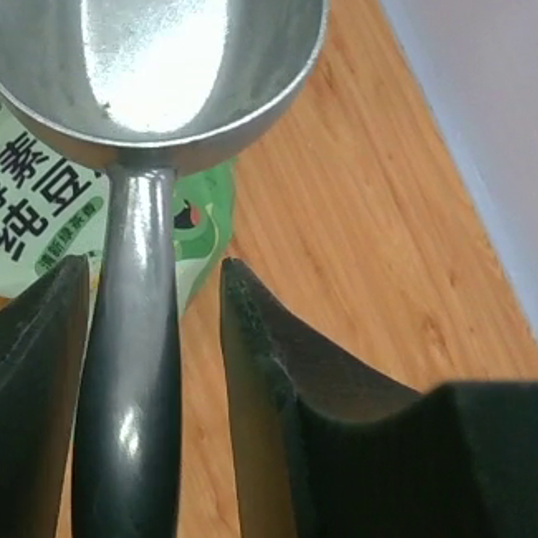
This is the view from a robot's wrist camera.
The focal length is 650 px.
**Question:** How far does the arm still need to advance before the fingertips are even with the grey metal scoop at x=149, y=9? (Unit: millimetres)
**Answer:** The grey metal scoop at x=149, y=9 is 67 millimetres ahead.

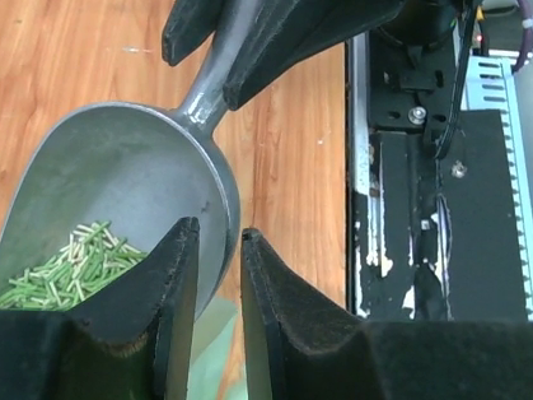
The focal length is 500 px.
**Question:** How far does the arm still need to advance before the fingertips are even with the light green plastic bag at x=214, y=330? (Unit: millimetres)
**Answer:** The light green plastic bag at x=214, y=330 is 51 millimetres ahead.

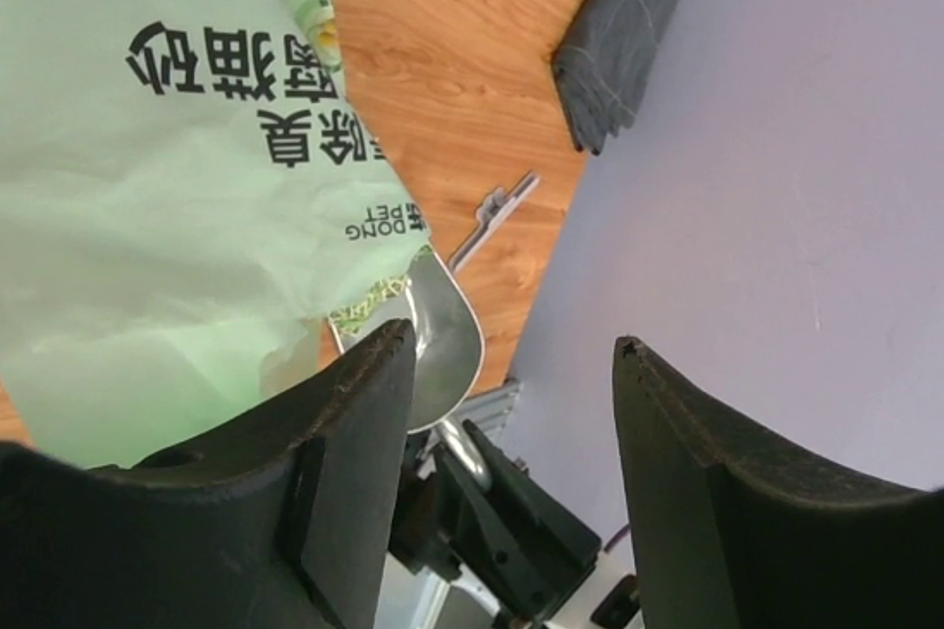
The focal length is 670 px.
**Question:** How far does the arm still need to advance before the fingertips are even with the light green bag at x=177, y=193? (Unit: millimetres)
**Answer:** The light green bag at x=177, y=193 is 80 millimetres ahead.

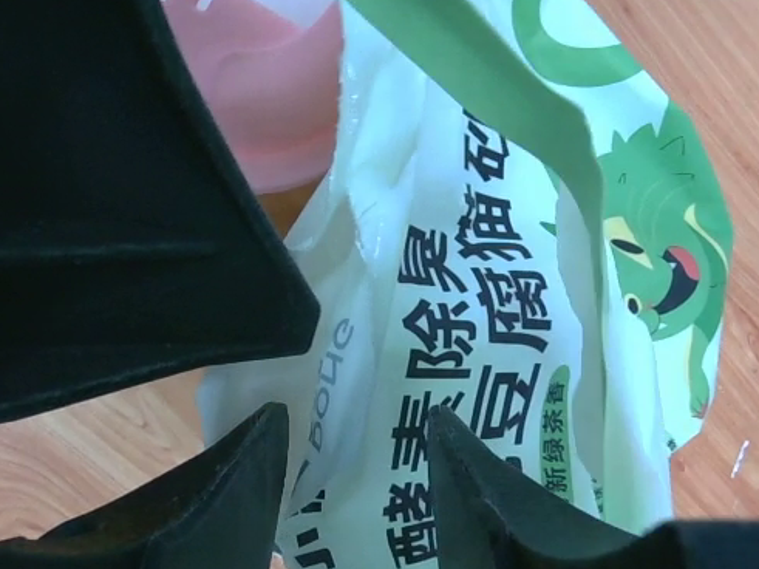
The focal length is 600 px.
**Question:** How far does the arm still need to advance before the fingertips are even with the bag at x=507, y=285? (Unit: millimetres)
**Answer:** The bag at x=507, y=285 is 48 millimetres ahead.

